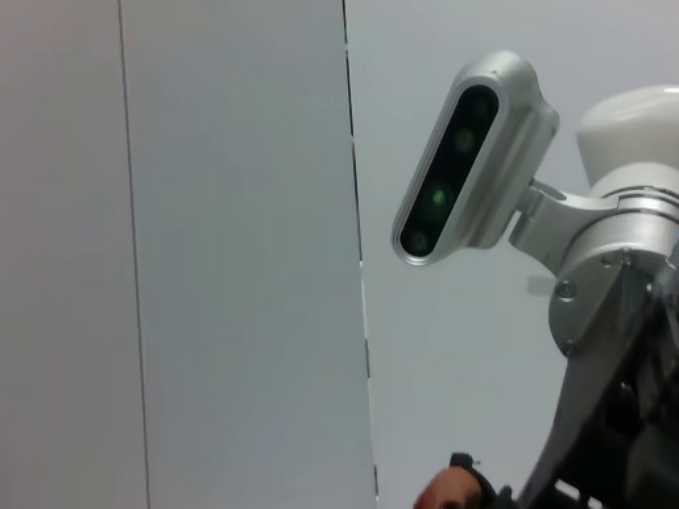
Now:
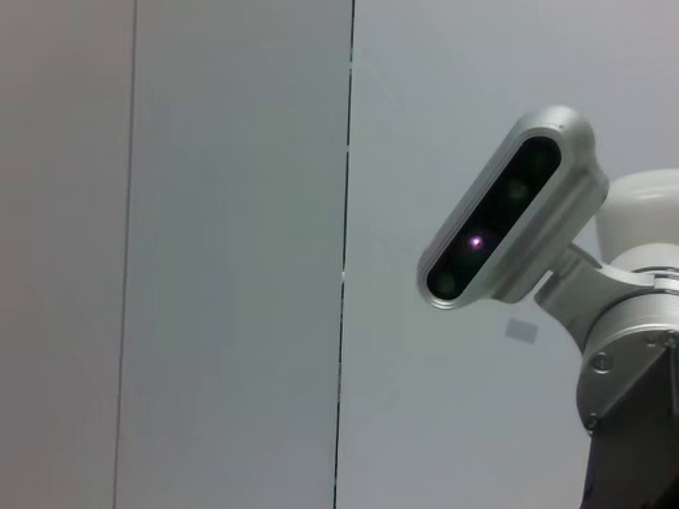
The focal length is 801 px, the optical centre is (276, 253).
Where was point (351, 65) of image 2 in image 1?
[344, 50]
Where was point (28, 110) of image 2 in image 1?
[22, 123]
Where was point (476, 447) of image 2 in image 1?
[509, 412]
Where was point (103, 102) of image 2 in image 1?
[96, 109]
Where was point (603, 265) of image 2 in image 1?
[567, 196]
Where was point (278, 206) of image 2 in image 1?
[284, 195]
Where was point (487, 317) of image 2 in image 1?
[505, 282]
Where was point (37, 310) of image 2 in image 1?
[52, 313]
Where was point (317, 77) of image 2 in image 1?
[309, 65]
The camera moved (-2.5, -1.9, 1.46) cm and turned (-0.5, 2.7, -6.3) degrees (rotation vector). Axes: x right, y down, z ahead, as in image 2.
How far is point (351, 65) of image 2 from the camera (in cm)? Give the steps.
In image 1: (344, 50)
Lens distortion: small
Corrected for the turn = (344, 50) rotated by (0.5, -2.7, 6.3) degrees = (328, 50)
Disparity in x = 328 - 351 = -23 px
Pixels from centre = 328 - 276 = 52 px
Depth = (focal length · move right - pixels from centre · move ahead) / disparity = (801 · (-2.5) - 52 · 1.46) / (-23) = (-2002.5 - 75.92) / (-23) = -2078.42 / (-23) = 90.4 cm
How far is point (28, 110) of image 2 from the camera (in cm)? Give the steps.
In image 1: (22, 123)
Lens distortion: small
Corrected for the turn = (22, 123) rotated by (0.5, -2.7, 6.3) degrees = (-4, 84)
Disparity in x = -4 - 28 = -32 px
Pixels from centre = -4 - 276 = -280 px
Depth = (focal length · move right - pixels from centre · move ahead) / disparity = (801 · (-2.5) - (-280) · 1.46) / (-32) = (-2002.5 - (-408.8)) / (-32) = -1593.7 / (-32) = 49.8 cm
